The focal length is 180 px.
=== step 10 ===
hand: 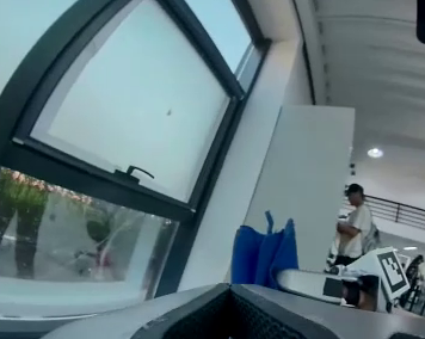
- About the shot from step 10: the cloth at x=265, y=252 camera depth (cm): 16
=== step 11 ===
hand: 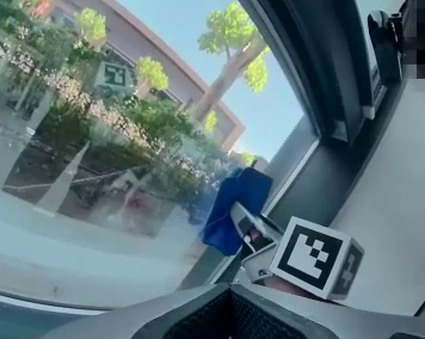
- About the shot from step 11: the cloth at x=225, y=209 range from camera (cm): 29
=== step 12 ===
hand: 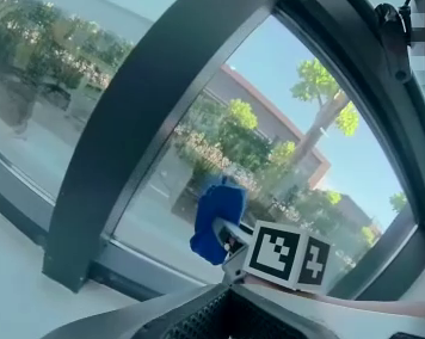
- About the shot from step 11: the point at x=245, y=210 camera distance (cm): 25
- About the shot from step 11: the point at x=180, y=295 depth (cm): 8
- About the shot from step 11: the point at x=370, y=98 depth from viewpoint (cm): 28
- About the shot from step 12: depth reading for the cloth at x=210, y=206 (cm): 31
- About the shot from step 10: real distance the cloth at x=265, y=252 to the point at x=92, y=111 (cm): 71
